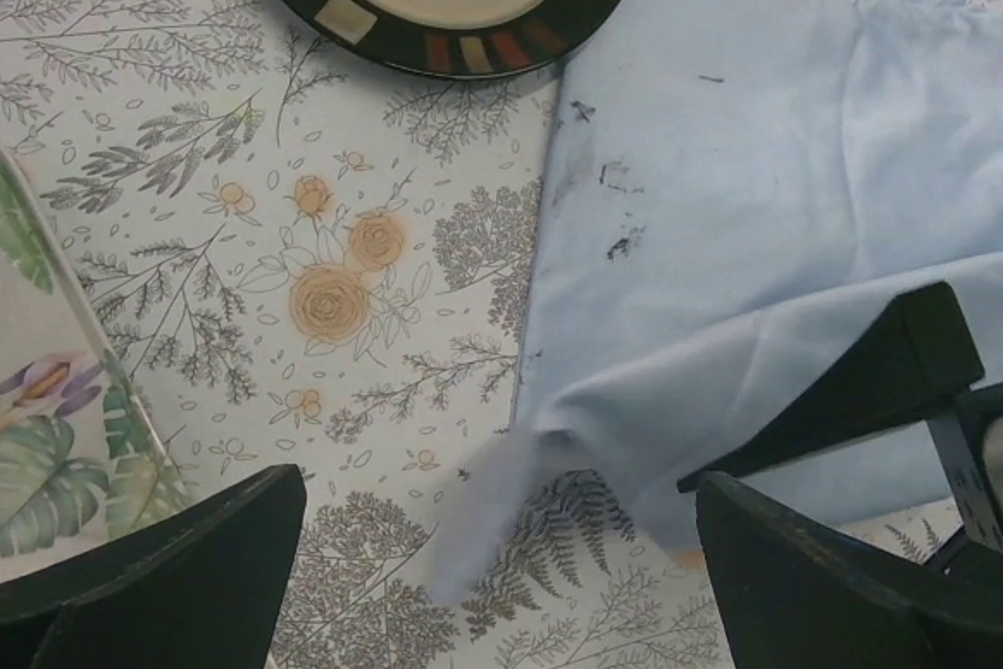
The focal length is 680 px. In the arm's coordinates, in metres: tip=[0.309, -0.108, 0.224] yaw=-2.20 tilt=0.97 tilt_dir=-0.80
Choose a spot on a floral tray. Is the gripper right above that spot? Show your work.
Floral tray: pixel (71, 473)
Going straight down, the gripper lands at: (408, 464)
Gap right in the image ~ -0.156 m
Gap up in the image ~ -0.003 m
Image right, in the arm's axes = (cos(yaw), sin(yaw)) = (cos(-2.20), sin(-2.20)) = (-0.589, -0.808)
Image up, in the arm's axes = (-sin(yaw), cos(yaw)) = (0.808, -0.589)
Move = gap right * image right + gap up * image up = -0.156 * (-0.589, -0.808) + (-0.003) * (0.808, -0.589) = (0.089, 0.128) m
Target = tip + move = (0.309, -0.108) + (0.089, 0.128) = (0.398, 0.020) m
Distance to move = sqrt(0.089**2 + 0.128**2) = 0.156 m
Lined up (within 0.02 m)? 0.156 >= 0.02, so no
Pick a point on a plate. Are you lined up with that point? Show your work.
Plate: pixel (442, 30)
Going straight down, the gripper lands at: (408, 464)
Gap right in the image ~ 0.011 m
Gap up in the image ~ 0.222 m
Image right, in the arm's axes = (cos(yaw), sin(yaw)) = (cos(-2.20), sin(-2.20)) = (-0.589, -0.808)
Image up, in the arm's axes = (-sin(yaw), cos(yaw)) = (0.808, -0.589)
Move = gap right * image right + gap up * image up = 0.011 * (-0.589, -0.808) + 0.222 * (0.808, -0.589) = (0.173, -0.140) m
Target = tip + move = (0.309, -0.108) + (0.173, -0.140) = (0.482, -0.248) m
Distance to move = sqrt(0.173**2 + (-0.140)**2) = 0.223 m
Lined up (within 0.02 m)? 0.223 >= 0.02, so no
